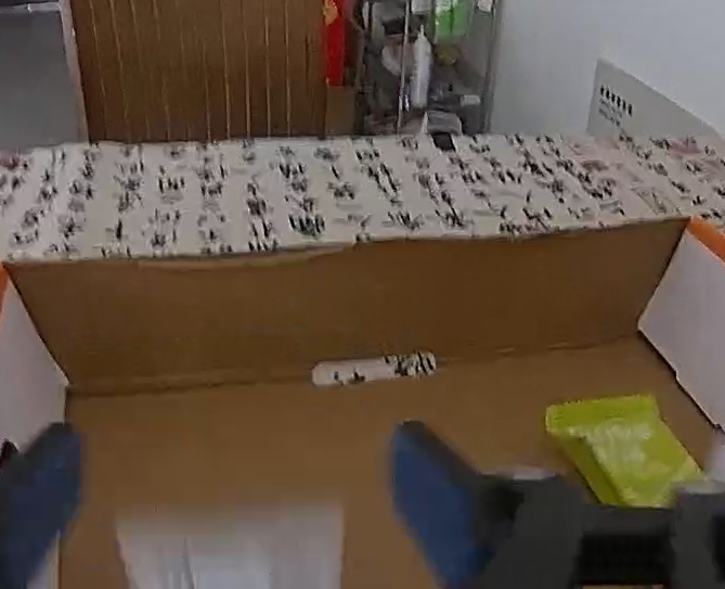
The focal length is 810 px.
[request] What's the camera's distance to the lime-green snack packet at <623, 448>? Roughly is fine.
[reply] 31 centimetres
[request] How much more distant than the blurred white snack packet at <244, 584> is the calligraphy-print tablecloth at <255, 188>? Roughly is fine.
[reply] 28 centimetres
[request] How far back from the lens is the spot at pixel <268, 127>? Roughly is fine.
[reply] 117 centimetres
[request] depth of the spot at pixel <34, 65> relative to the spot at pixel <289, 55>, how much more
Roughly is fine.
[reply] 206 centimetres
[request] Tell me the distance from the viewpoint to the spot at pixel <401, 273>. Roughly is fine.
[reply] 35 centimetres
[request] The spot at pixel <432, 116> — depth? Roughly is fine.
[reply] 211 centimetres
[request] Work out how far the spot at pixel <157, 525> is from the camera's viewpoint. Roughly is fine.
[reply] 28 centimetres
